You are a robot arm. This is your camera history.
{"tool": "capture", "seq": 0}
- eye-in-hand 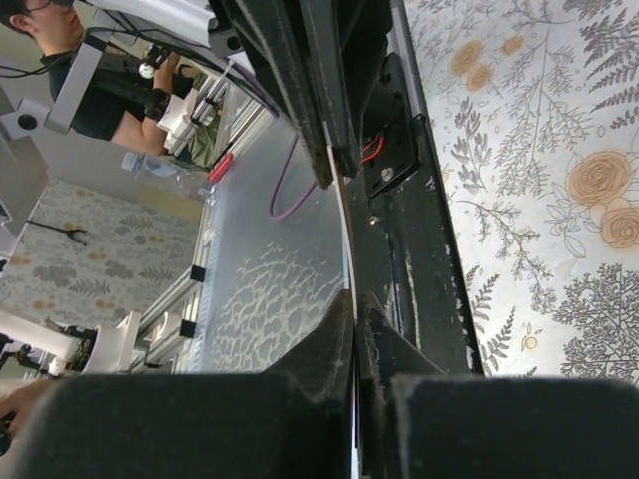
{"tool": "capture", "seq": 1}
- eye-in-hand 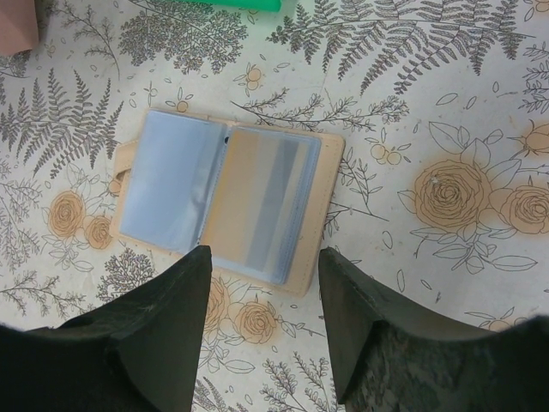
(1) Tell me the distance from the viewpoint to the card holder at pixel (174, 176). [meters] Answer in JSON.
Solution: {"value_m": 0.26}
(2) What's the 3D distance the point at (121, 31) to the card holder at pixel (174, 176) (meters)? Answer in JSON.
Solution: {"value_m": 0.15}
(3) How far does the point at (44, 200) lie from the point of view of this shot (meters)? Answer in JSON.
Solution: {"value_m": 0.32}
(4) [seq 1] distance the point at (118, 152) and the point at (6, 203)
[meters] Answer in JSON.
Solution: {"value_m": 0.14}
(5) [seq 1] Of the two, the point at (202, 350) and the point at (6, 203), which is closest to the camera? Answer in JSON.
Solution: {"value": "point at (202, 350)"}
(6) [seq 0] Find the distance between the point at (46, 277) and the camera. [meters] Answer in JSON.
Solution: {"value_m": 2.03}
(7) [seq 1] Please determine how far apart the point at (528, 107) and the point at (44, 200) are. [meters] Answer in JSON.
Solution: {"value_m": 0.36}
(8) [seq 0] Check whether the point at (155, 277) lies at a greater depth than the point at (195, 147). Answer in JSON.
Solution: {"value": true}
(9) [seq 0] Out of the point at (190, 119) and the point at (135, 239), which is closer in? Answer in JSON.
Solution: {"value": "point at (190, 119)"}
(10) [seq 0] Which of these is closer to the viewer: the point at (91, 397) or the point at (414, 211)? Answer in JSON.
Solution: {"value": "point at (91, 397)"}
